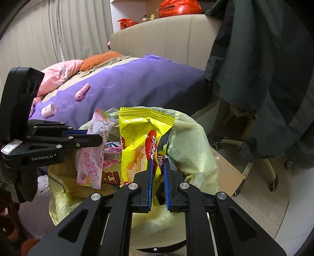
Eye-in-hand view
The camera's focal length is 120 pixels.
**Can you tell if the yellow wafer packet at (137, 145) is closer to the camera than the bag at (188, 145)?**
Yes

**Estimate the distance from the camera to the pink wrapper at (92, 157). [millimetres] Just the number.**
156

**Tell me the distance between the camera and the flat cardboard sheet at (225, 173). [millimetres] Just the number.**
356

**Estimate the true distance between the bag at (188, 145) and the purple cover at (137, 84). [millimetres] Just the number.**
326

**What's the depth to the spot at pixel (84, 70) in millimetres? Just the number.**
795

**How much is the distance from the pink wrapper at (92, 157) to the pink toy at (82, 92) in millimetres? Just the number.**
392

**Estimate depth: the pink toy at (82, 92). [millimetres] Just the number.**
414

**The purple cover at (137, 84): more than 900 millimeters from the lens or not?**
No

